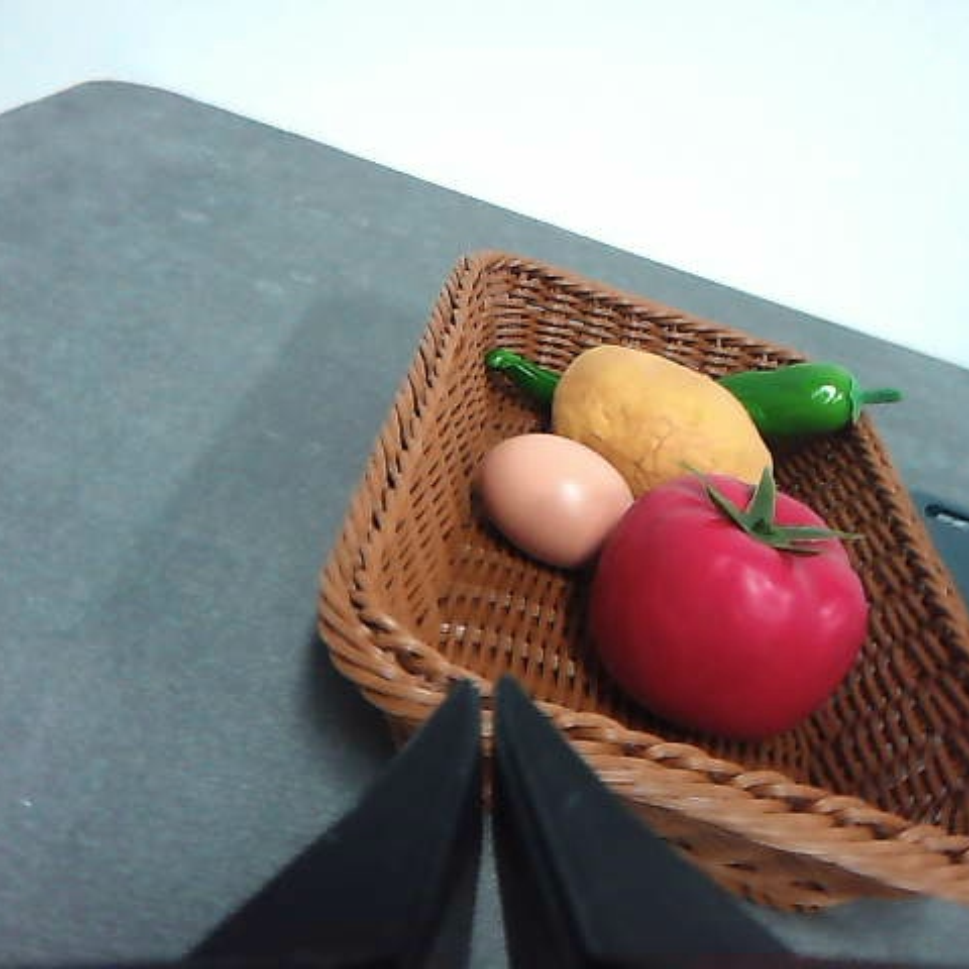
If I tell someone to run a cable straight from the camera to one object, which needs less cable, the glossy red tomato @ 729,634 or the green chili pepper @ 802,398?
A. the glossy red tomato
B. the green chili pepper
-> A.
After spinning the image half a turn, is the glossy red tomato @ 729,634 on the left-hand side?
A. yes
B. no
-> A.
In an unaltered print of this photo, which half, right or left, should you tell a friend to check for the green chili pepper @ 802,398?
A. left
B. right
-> B.
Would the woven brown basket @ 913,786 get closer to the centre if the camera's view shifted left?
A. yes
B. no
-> B.
